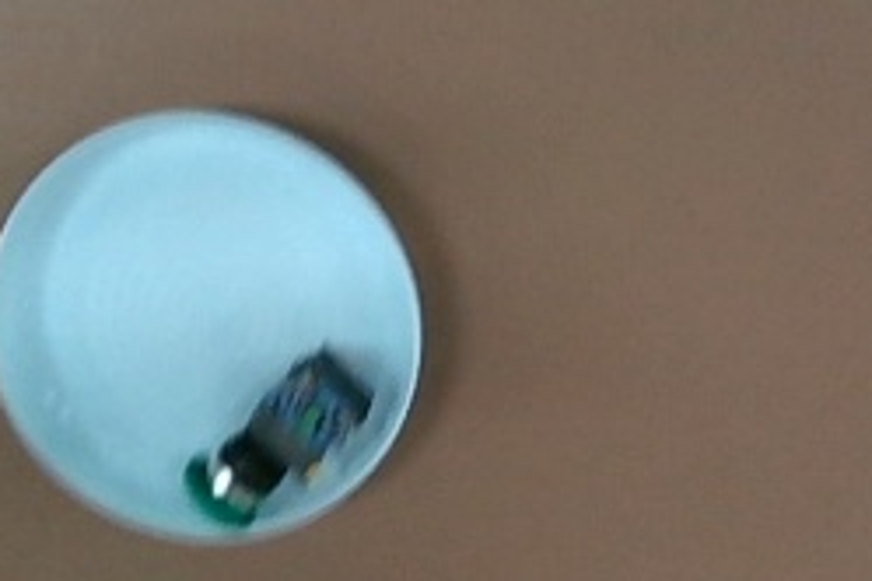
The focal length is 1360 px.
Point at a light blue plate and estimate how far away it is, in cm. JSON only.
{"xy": [117, 274], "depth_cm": 58.3}
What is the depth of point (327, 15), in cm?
56.6
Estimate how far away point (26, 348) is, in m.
0.58
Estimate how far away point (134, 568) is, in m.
0.61
